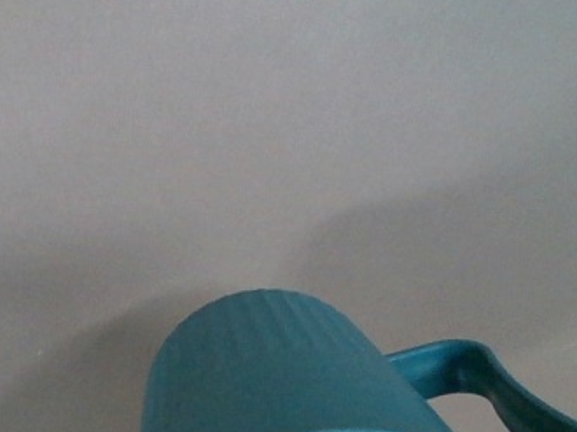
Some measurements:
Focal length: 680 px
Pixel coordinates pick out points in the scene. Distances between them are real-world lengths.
Q: Measure the straight-line distance from the spot at pixel (x=247, y=378) to the spot at pixel (x=51, y=163).
A: Measured point to point, the spot at pixel (x=247, y=378) and the spot at pixel (x=51, y=163) are 15.5 cm apart.
Q: Next: the spot at pixel (x=51, y=163) or the spot at pixel (x=523, y=420), which is closer to the camera?
A: Between the spot at pixel (x=523, y=420) and the spot at pixel (x=51, y=163), the nearer to the camera turns out to be the spot at pixel (x=523, y=420).
Q: How much distance lies between the spot at pixel (x=352, y=188) and the spot at pixel (x=410, y=270), point to point?
A: The segment joining the spot at pixel (x=352, y=188) and the spot at pixel (x=410, y=270) has a length of 4.5 cm.
Q: Find the distance between the spot at pixel (x=336, y=104) and the spot at pixel (x=523, y=420).
A: The estimated distance from the spot at pixel (x=523, y=420) to the spot at pixel (x=336, y=104) is 14.3 cm.
Q: Guess how far the spot at pixel (x=133, y=111) is from the lens.
A: Looking through the camera, the spot at pixel (x=133, y=111) is about 27.8 cm away.
